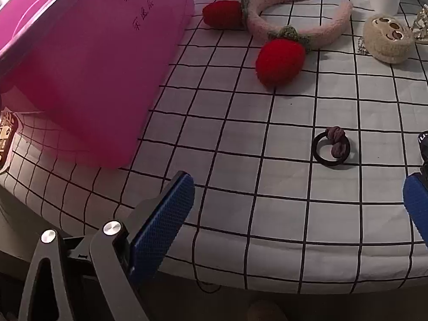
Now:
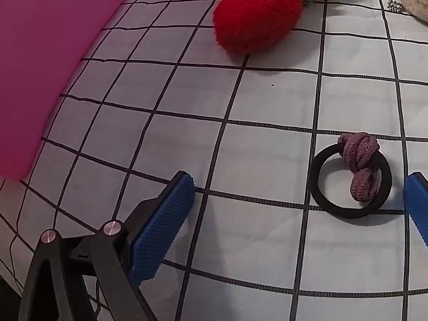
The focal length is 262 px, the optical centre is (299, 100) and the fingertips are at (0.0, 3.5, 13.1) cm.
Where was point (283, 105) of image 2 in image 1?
[297, 114]
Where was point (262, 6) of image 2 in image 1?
[282, 60]
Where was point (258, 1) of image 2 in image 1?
[280, 56]
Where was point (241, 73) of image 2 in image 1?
[273, 98]
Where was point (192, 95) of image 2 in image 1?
[247, 110]
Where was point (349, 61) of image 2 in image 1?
[332, 89]
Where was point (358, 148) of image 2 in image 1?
[334, 133]
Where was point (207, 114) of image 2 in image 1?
[257, 119]
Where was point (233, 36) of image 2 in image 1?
[268, 78]
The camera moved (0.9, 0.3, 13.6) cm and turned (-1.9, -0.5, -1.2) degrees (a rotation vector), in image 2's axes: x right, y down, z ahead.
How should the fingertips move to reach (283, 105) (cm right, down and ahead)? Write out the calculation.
Same point in image 1: (297, 114)
Lens distortion: small
Without the rotation = (297, 114) rotated by (1.9, 0.5, 1.2) degrees = (299, 105)
Disparity in x = 299 − 283 = 16 px
Pixels from centre = 299 − 299 = 0 px
Depth = (focal length × move right − pixels from centre × move ahead) / disparity = (262 × 0.9 − 0 × 13.6) / 16 = (235.8 − 0) / 16 = 235.8 / 16 = 14.7 cm
Right of the camera = (x − centre x) × depth / focal length = (283 − 299) × 14.7 / 262 = -0.9 cm
Down from the camera = (y − centre y) × depth / focal length = (105 − 100) × 14.7 / 262 = 0.3 cm
From the fingertips = (right, down, depth) − fingertips = (-0.9, 0.3, 14.7) − (0.0, 3.5, 13.1) = (-0.9, -3.2, 1.6) cm
Would the fingertips close on that exact spot? no
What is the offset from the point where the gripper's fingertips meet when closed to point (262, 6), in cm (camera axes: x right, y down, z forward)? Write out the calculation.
Same point in image 1: (282, 60)
Lens distortion: too large to triangulate
Depth ≈ 14.3 cm
Right of the camera ≈ -2.2 cm
Down from the camera ≈ -5.4 cm
From the fingertips = (right, down, depth) − fingertips = (-2.2, -5.4, 14.3) − (0.0, 3.5, 13.1) = (-2.2, -8.9, 1.2) cm
Would the fingertips close on that exact spot? no
